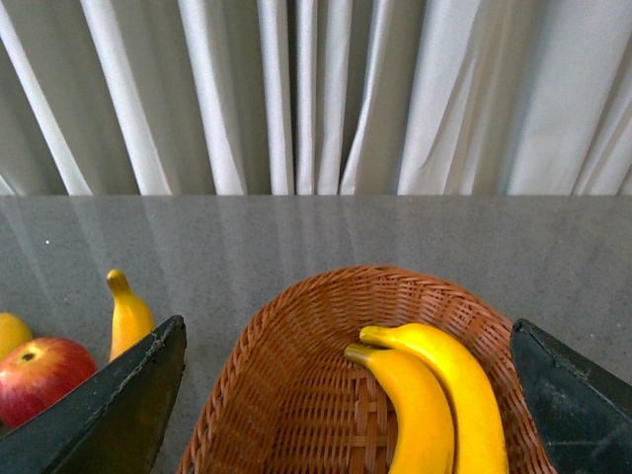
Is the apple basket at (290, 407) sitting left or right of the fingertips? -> left
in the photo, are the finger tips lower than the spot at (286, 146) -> yes
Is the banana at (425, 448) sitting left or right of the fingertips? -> right
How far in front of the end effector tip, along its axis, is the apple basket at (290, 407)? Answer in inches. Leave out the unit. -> 5
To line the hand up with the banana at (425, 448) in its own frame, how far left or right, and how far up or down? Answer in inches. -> right by 2 / down by 7
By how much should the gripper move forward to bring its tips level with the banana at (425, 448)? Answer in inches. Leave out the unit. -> 3
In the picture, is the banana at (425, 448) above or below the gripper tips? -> below
